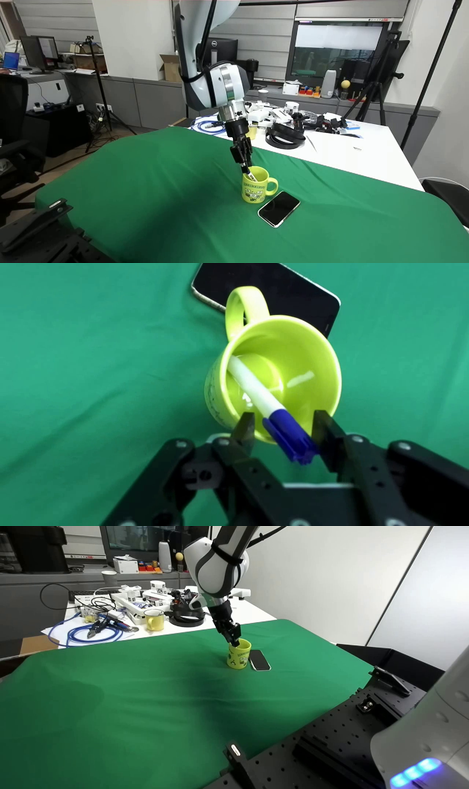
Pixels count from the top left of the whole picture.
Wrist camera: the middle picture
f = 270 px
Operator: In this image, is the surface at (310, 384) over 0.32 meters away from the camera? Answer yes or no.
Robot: no
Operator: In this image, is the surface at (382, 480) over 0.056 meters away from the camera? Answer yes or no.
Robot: yes
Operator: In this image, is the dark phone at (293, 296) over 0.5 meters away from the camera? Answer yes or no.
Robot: no
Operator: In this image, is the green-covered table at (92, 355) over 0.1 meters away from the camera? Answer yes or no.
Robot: yes
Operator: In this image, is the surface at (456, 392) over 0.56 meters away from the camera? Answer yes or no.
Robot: no
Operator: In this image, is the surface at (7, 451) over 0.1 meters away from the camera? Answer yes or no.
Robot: yes
